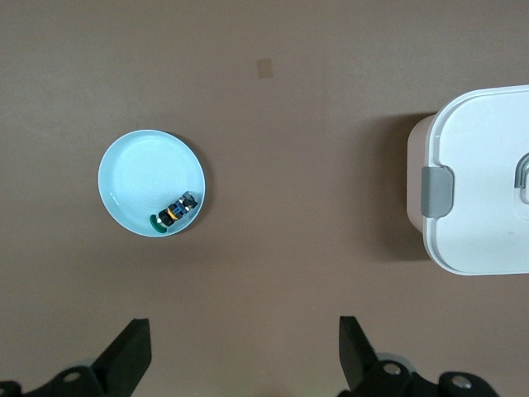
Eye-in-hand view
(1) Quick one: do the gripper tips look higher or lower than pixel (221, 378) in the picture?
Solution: Higher
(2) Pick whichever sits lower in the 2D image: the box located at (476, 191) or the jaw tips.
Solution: The jaw tips
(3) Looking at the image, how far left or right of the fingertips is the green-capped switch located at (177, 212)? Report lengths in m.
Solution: 0.139 metres left
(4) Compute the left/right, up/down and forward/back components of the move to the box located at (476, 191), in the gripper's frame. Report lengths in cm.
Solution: 27.7 centimetres right, then 5.4 centimetres up, then 24.8 centimetres forward
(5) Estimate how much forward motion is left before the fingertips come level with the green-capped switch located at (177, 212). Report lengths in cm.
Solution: Roughly 37.0 centimetres
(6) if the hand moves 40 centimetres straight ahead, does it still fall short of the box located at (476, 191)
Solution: No
